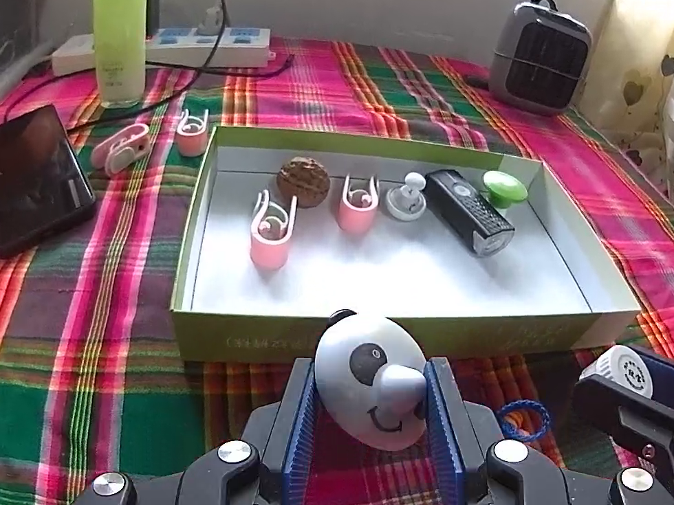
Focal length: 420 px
### To remove the black phone at column 39, row 194 from the shot by discarding one half, left or right, which half goes?
Left

### With only leftward moves allowed in the camera's view, which of the white panda toy at column 368, row 365 or the black phone at column 39, row 194 should be moved to close the gap between them?
The white panda toy

### To tow the white panda toy at column 368, row 365 farther from the pink clip at column 120, row 150, which way should the robot drag it, left or right?
Right

